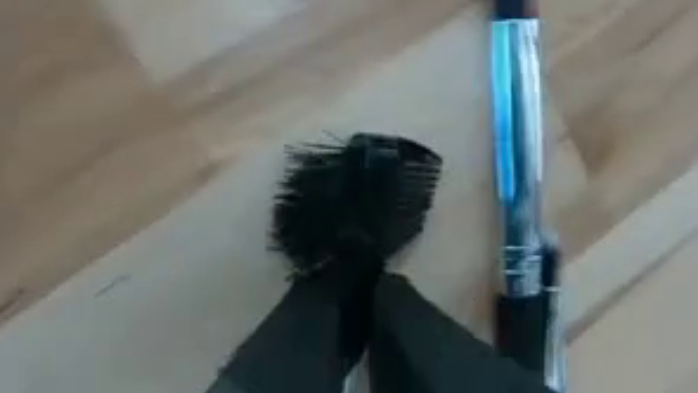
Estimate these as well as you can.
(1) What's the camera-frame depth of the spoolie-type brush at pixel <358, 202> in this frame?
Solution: 3.6 inches
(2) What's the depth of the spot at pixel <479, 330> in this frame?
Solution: 4.0 inches
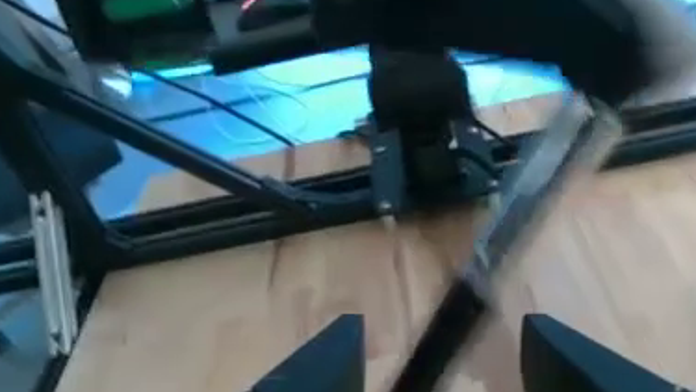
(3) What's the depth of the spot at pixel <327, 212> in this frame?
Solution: 24.4 inches
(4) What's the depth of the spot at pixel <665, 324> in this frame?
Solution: 16.8 inches
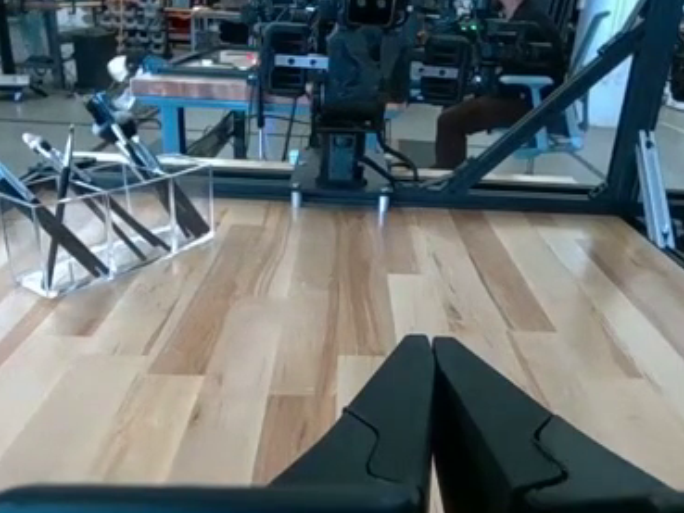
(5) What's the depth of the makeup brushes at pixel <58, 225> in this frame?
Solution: 19.9 inches
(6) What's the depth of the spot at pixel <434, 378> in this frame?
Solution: 3.4 inches
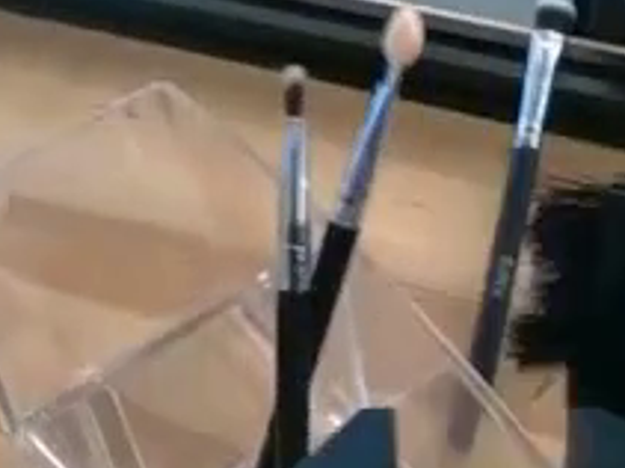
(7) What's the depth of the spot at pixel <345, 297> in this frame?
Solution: 10.5 inches
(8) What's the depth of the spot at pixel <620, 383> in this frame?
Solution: 4.6 inches
